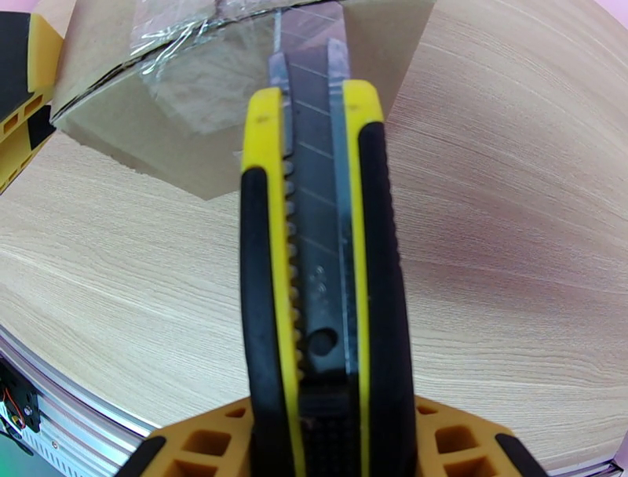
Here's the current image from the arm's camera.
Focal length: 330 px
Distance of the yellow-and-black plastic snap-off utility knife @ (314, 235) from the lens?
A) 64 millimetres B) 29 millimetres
A) 64 millimetres
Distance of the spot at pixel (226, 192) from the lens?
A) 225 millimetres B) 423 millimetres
A) 225 millimetres
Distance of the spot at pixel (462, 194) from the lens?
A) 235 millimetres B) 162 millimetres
A) 235 millimetres
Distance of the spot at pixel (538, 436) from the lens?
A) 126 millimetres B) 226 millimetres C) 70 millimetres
B) 226 millimetres
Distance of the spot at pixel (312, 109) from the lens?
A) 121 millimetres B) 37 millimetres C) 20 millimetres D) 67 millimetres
D) 67 millimetres
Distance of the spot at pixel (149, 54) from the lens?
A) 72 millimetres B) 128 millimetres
A) 72 millimetres
